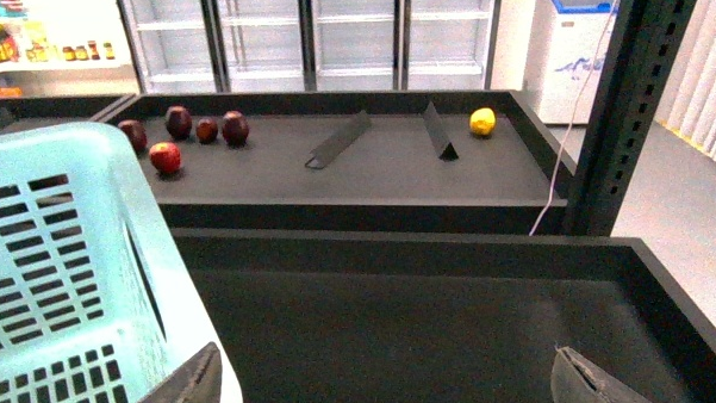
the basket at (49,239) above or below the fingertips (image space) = above
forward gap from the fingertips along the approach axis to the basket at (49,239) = 24.9 cm
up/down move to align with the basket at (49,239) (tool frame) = down by 10.3 cm
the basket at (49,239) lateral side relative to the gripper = left
